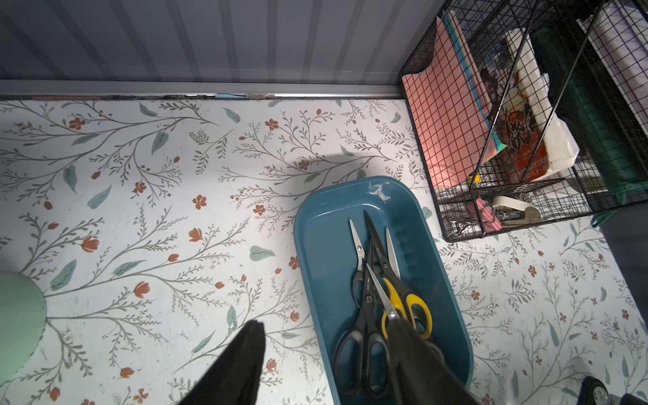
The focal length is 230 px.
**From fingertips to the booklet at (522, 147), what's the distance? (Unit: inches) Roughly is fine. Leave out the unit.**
15

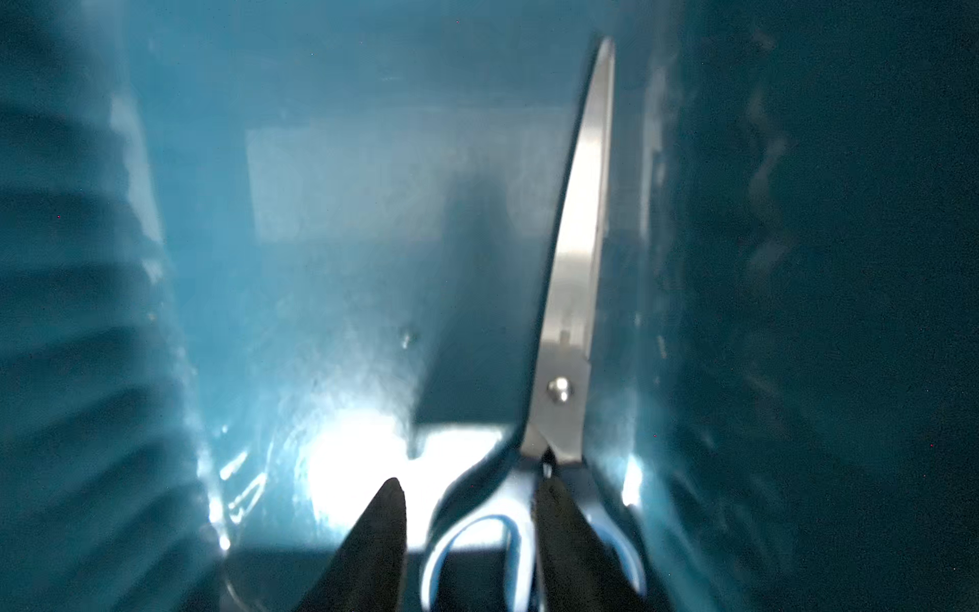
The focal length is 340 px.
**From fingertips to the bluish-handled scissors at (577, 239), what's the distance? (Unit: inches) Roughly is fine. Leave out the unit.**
3

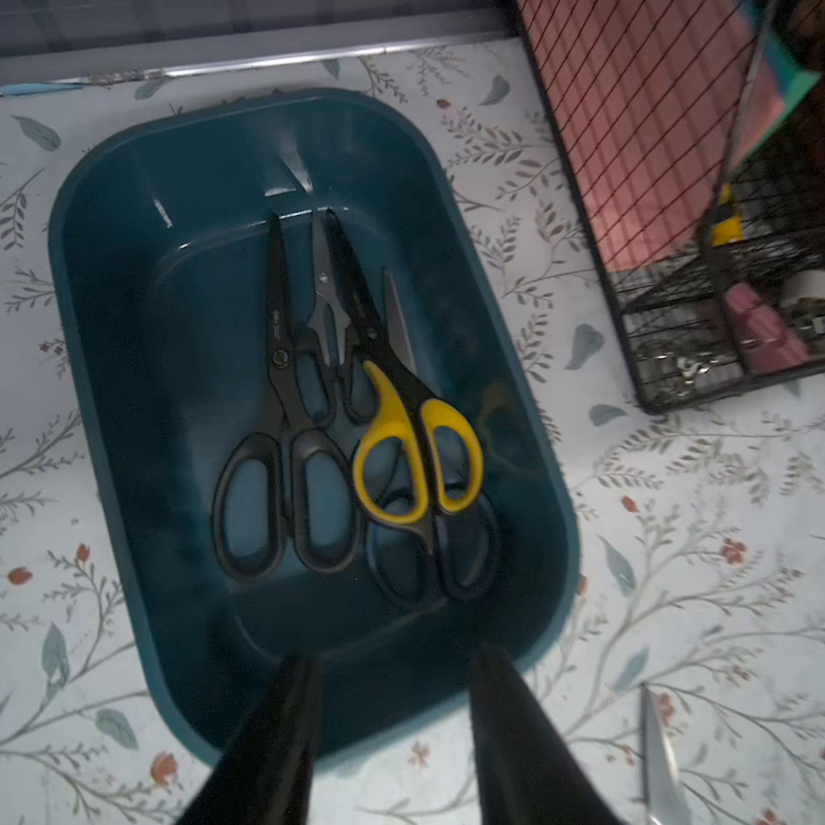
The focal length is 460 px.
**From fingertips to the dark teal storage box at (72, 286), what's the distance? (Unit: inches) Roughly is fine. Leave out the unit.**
7

